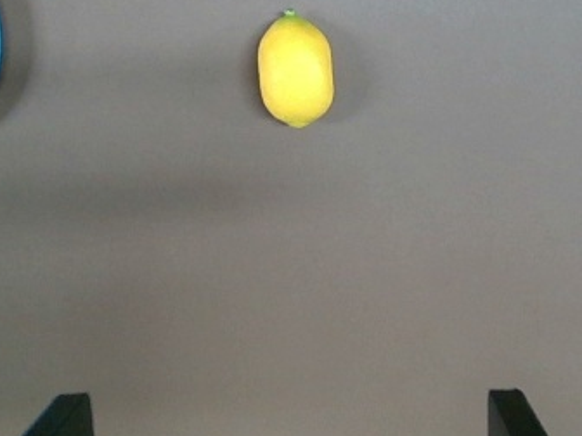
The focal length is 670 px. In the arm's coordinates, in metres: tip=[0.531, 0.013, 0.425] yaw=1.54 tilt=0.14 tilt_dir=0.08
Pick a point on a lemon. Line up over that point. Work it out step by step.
Lemon: pixel (295, 73)
Spot straight below the gripper: (309, 113)
Error right in the picture ≈ -0.010 m
Error up in the picture ≈ 0.033 m
Picture right, in the arm's axes = (cos(yaw), sin(yaw)) = (cos(1.54), sin(1.54)) = (0.031, 1.000)
Picture up, in the arm's axes = (-sin(yaw), cos(yaw)) = (-1.000, 0.031)
Move = error right × picture right + error up × picture up = -0.010 × (0.031, 1.000) + 0.033 × (-1.000, 0.031) = (-0.033, -0.009) m
New position = tip + move = (0.531, 0.013) + (-0.033, -0.009) = (0.498, 0.004) m
Length of the move = √((-0.033)² + (-0.009)²) = 0.034 m
Lined up before the move (within 0.02 m)? 0.034 ≥ 0.02, so no
